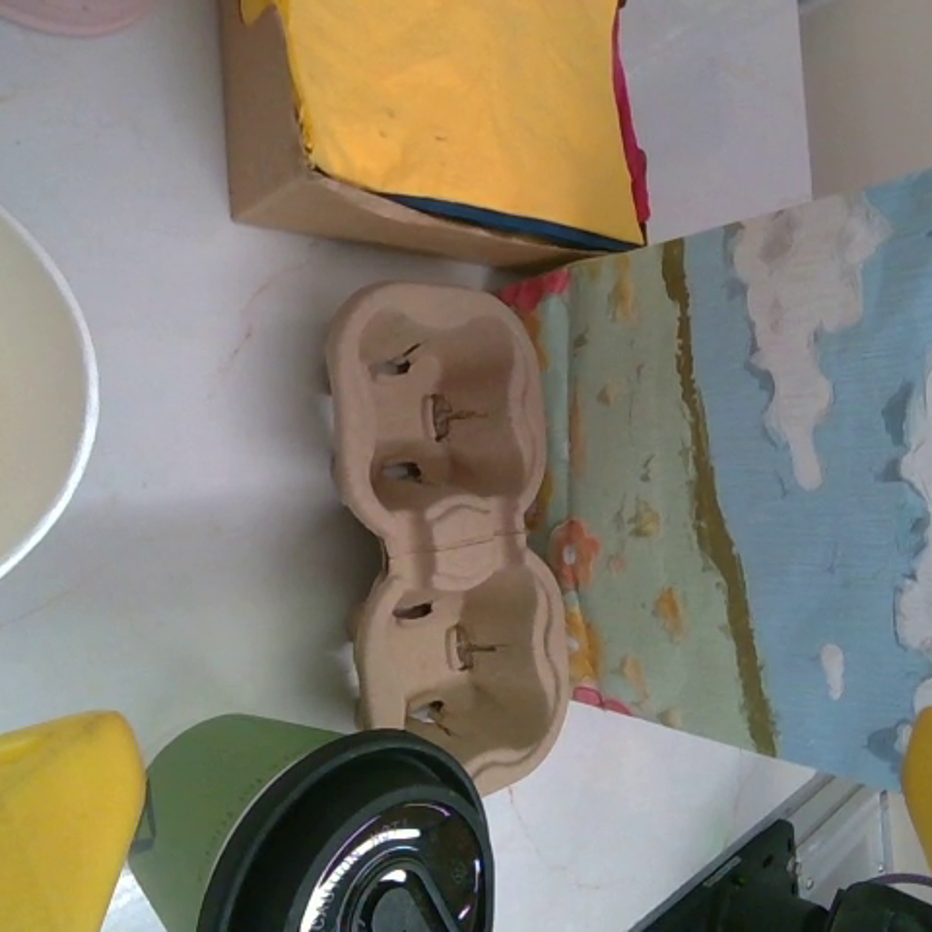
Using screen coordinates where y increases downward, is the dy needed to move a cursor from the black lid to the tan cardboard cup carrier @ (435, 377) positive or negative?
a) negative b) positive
a)
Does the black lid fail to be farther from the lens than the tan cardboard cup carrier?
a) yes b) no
a)
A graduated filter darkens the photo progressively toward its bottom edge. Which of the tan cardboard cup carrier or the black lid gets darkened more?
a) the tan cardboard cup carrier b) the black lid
b)
